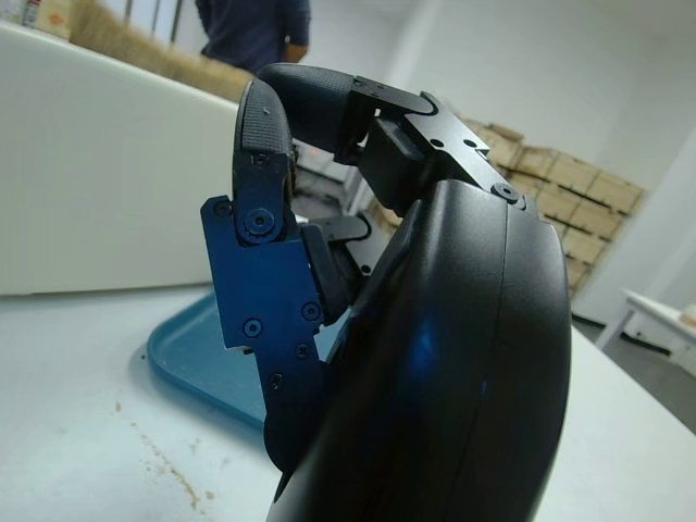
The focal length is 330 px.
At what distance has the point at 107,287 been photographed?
0.856 feet

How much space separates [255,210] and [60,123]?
19.6 cm

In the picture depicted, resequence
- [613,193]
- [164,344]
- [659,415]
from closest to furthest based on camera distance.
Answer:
[164,344]
[659,415]
[613,193]

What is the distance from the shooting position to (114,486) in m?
0.15

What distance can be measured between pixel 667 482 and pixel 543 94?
352.4 centimetres

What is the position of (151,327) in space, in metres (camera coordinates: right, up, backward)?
(-0.143, -0.054, -0.250)

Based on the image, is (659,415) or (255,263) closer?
(255,263)

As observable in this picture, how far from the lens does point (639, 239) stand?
9.552ft

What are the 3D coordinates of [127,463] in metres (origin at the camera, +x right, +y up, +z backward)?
(-0.105, -0.102, -0.160)

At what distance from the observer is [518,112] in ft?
9.96

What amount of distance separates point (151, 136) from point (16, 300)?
14.9 cm

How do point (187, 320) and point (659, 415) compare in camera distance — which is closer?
point (187, 320)

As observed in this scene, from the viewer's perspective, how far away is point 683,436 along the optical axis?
40.8 cm

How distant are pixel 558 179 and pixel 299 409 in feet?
10.94

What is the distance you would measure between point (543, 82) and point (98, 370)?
377.0cm

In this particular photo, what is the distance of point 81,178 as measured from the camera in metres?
0.21

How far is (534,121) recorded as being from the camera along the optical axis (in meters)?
3.05

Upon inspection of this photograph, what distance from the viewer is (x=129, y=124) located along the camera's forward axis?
21.1cm

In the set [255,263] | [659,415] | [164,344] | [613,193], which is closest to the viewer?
[255,263]

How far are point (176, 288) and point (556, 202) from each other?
10.756 feet

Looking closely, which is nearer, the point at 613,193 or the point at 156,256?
the point at 156,256

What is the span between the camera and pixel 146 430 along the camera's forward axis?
17.9cm

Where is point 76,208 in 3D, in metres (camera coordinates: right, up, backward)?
(-0.175, 0.033, -0.217)
